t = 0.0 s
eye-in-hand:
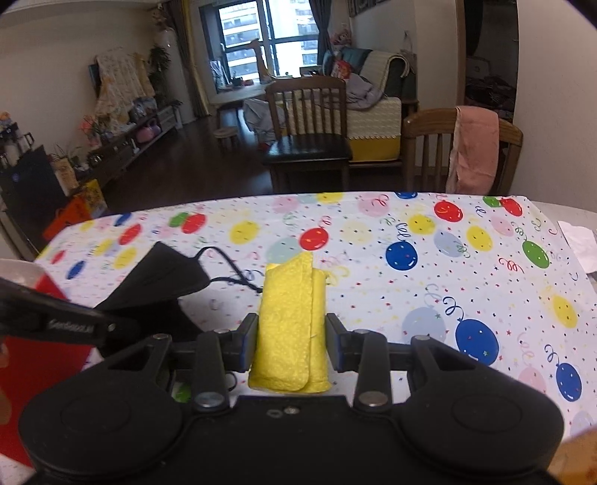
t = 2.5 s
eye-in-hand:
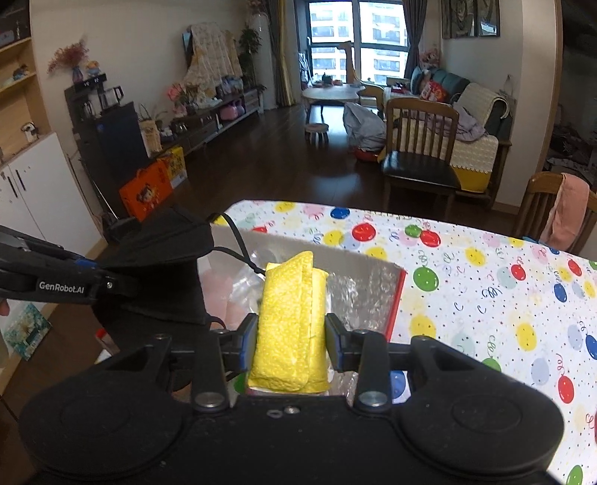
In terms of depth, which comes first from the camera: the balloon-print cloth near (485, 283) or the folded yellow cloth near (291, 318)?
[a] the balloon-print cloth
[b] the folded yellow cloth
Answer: b
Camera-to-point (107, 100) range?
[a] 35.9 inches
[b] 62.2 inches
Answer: b
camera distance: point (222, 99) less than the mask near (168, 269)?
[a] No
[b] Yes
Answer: a
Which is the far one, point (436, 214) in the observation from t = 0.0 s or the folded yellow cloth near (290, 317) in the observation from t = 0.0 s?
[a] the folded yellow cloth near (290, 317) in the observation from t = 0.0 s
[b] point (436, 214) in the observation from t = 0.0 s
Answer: b
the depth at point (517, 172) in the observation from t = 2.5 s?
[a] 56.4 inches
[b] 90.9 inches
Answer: a
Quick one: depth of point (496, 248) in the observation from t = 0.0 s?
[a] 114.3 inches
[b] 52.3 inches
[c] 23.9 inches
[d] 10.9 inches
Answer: d
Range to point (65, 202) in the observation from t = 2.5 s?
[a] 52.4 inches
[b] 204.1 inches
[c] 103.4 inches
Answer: a
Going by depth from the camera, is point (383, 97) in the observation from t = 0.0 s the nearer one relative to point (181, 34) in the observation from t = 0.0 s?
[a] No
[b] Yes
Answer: b
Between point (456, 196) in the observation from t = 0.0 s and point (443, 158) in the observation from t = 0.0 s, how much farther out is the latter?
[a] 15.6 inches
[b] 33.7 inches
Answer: a
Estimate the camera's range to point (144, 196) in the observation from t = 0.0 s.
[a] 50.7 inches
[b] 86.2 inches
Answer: b
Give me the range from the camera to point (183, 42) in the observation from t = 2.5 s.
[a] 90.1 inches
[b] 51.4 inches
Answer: a
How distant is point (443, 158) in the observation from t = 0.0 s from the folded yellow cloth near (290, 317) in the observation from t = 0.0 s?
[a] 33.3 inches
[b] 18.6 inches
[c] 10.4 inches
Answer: a
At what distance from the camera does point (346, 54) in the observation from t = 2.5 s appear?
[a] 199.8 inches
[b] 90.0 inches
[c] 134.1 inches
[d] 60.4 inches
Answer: c
